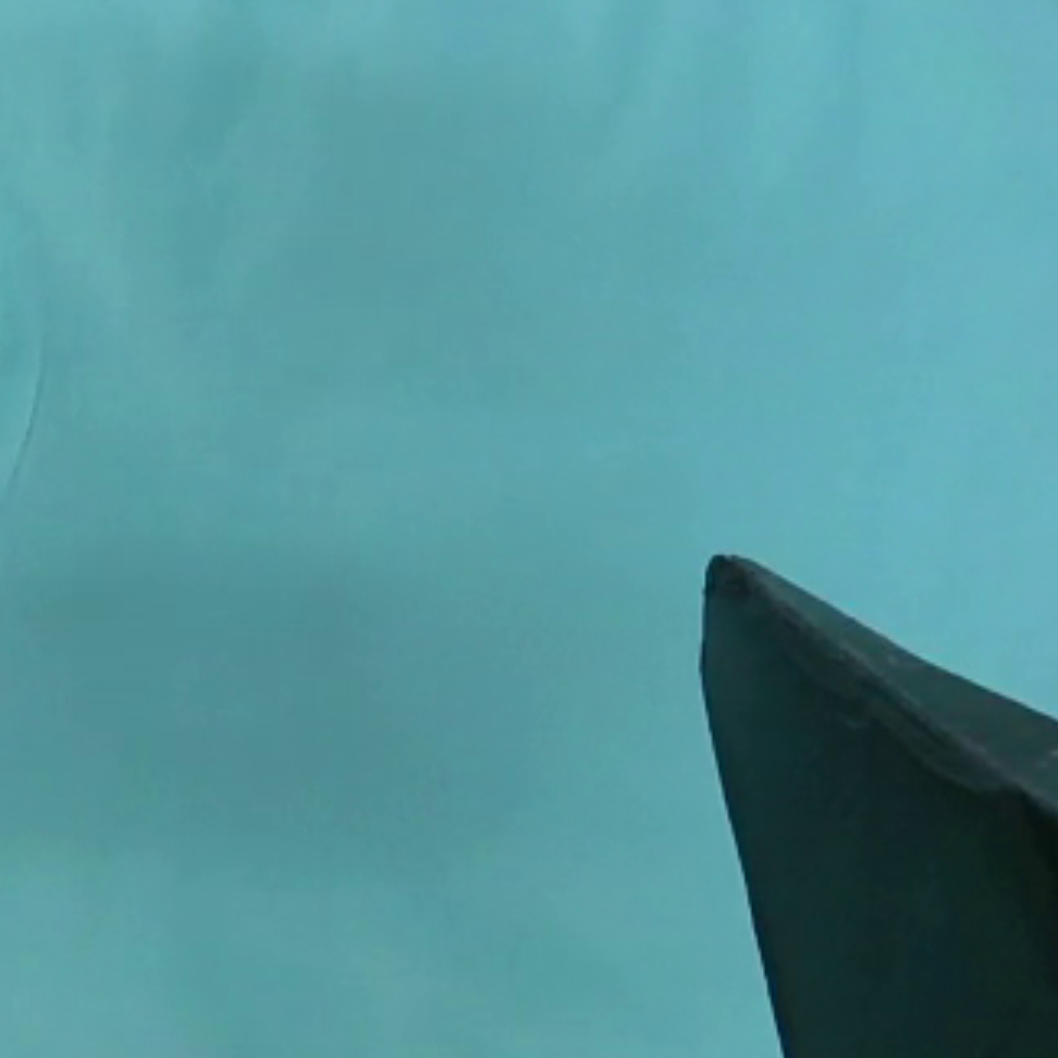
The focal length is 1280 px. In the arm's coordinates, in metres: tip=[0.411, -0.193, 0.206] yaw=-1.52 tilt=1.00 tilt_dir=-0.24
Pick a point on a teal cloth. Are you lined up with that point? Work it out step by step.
Teal cloth: pixel (344, 155)
Spot straight below the gripper: (52, 531)
Offset right in the image ≈ 0.075 m
Offset up in the image ≈ 0.104 m
Image right, in the arm's axes = (cos(yaw), sin(yaw)) = (cos(-1.52), sin(-1.52)) = (0.051, -0.999)
Image up, in the arm's axes = (-sin(yaw), cos(yaw)) = (0.999, 0.051)
Move = offset right × image right + offset up × image up = 0.075 × (0.051, -0.999) + 0.104 × (0.999, 0.051) = (0.108, -0.070) m
Target = tip + move = (0.411, -0.193) + (0.108, -0.070) = (0.519, -0.263) m
Distance to move = √(0.108² + (-0.070)²) = 0.129 m
Lined up (within 0.02 m)? 0.129 ≥ 0.02, so no
